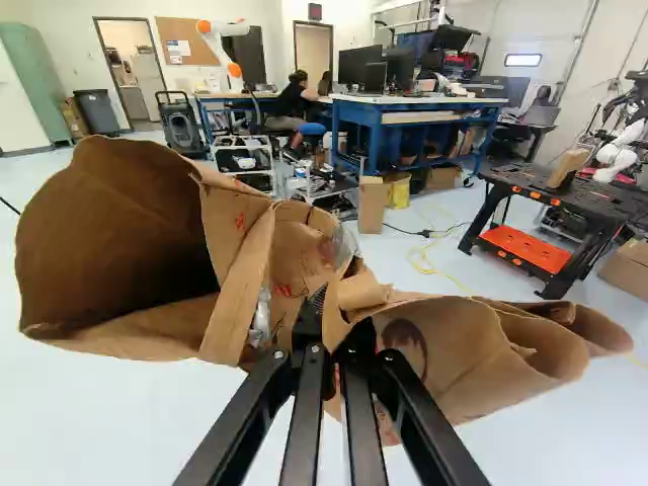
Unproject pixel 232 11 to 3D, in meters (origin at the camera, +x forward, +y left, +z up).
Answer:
(4.674, 2.013, 4.829)

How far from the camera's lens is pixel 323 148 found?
3.020 metres

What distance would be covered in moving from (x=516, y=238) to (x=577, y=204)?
593 millimetres

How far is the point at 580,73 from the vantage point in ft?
11.880

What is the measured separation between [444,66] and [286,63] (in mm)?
3092

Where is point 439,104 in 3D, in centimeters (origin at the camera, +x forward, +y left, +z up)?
(209.3, -93.1, 130.3)

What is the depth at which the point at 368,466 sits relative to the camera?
0.259 ft

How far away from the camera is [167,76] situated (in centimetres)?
502.9

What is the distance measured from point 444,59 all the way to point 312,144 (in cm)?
342.5

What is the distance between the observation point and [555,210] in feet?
6.801

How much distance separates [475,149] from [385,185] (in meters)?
1.866

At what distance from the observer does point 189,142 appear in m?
3.615

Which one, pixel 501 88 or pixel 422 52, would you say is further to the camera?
pixel 422 52

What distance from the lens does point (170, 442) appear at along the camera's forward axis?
86.8 centimetres

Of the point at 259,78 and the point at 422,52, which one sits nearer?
the point at 422,52

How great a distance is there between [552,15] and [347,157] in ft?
15.781

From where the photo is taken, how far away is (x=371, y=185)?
1851mm

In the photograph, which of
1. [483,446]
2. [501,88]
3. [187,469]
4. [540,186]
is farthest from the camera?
[501,88]

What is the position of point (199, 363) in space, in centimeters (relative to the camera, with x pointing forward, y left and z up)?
(111.3, 62.0, -51.3)

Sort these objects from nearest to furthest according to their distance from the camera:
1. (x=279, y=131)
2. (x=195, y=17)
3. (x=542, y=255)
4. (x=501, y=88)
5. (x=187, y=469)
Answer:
(x=187, y=469) → (x=542, y=255) → (x=501, y=88) → (x=279, y=131) → (x=195, y=17)

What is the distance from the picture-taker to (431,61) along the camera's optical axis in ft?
14.197

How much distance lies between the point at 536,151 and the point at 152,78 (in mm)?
7427

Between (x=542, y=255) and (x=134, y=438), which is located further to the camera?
(x=542, y=255)
